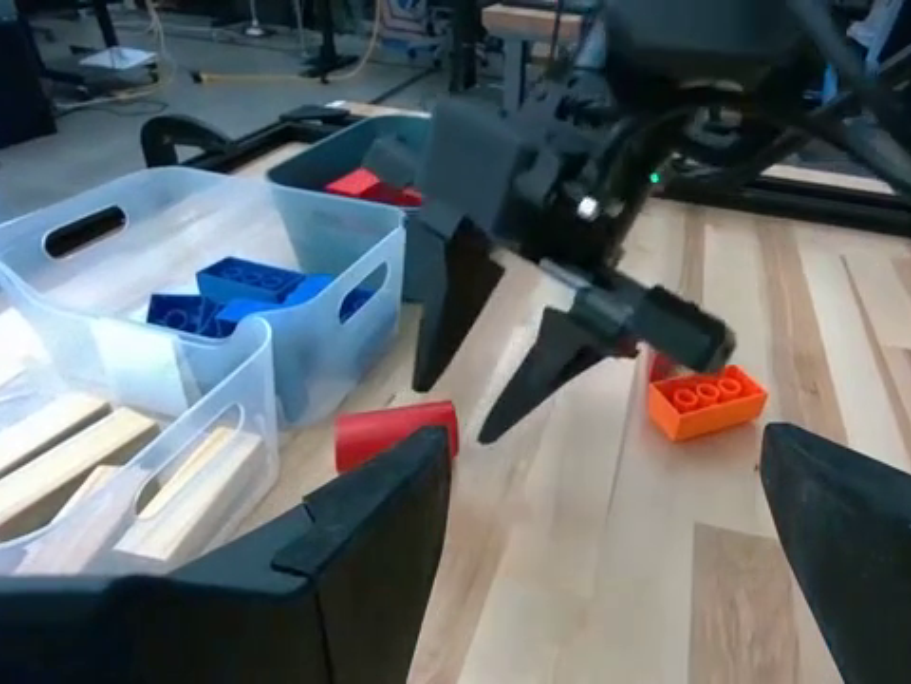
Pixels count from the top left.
Operator: Would the gripper have to move left or right to meet the orange brick located at (706, 398)?
Robot: right
Operator: Ignoring left-right and up-down, how far ahead of the fingers along the tool axis is the orange brick located at (706, 398)? In centimeters, please.
Robot: 23.2 cm
